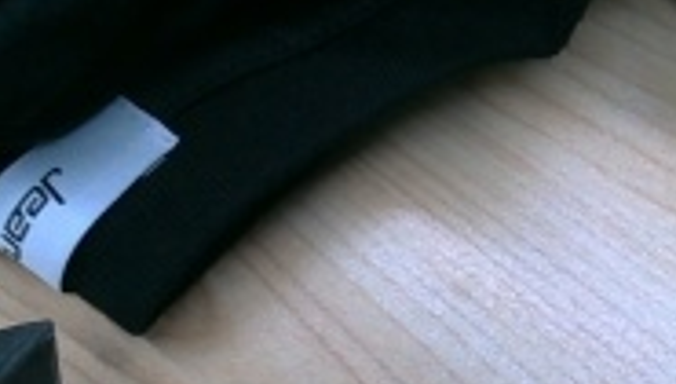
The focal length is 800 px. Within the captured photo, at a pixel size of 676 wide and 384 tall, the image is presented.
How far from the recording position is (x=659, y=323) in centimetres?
10.6

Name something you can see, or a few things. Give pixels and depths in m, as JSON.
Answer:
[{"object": "label", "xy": [71, 188], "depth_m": 0.100}]

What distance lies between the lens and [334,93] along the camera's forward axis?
11.1cm

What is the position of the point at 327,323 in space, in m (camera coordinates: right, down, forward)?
(-0.001, 0.018, 0.107)

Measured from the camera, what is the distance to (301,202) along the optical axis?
4.61 inches

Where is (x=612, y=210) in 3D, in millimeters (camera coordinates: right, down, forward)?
(40, 3, 116)

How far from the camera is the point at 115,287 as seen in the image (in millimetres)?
100

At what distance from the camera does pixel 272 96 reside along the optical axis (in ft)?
0.360

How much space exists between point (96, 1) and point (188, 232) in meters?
0.029

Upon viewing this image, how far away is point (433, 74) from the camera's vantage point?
114mm

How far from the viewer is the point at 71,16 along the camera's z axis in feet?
0.292

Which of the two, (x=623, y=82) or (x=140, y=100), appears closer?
(x=140, y=100)

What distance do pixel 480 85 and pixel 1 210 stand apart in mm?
73

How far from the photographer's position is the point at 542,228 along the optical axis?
0.376 feet

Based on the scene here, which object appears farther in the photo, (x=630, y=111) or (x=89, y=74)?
(x=630, y=111)

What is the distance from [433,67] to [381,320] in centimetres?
3.6

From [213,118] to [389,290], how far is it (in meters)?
0.033
